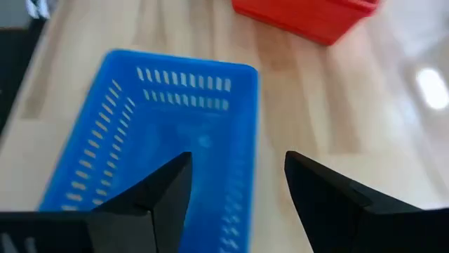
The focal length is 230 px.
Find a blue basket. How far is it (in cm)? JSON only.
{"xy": [170, 105], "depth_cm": 20.8}
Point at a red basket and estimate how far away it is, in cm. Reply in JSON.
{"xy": [320, 20], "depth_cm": 23.3}
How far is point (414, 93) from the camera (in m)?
0.234
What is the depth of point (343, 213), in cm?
6.8
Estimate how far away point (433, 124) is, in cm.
21.9
